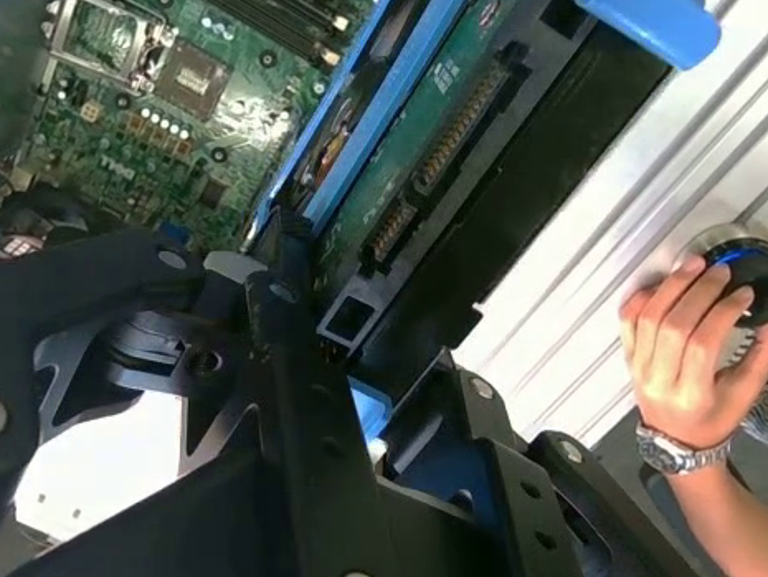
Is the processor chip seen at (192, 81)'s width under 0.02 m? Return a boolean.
false
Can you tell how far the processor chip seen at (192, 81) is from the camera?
0.441 m
